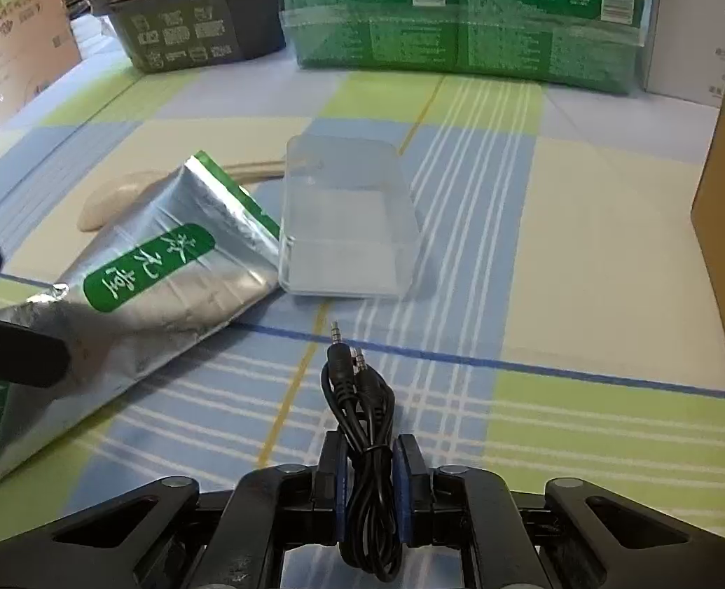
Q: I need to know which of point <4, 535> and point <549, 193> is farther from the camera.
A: Point <549, 193>.
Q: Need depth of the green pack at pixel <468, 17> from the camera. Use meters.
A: Roughly 0.319 meters.
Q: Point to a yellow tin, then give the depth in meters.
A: I can't tell, because I don't see any yellow tin.
